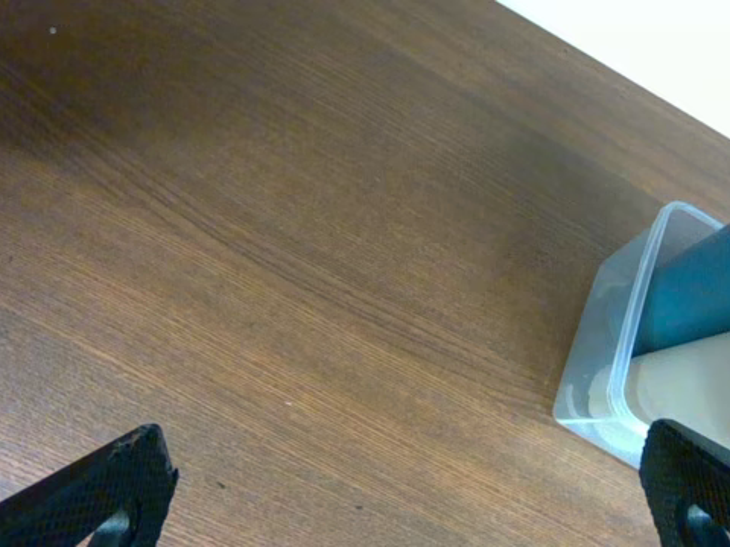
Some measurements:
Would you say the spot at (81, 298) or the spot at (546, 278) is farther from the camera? the spot at (546, 278)
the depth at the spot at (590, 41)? roughly 54.2 centimetres
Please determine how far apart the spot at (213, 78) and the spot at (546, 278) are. roughly 34.0 centimetres
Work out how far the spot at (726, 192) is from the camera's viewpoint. roughly 51.1 centimetres
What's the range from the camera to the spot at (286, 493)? roughly 32.8 centimetres
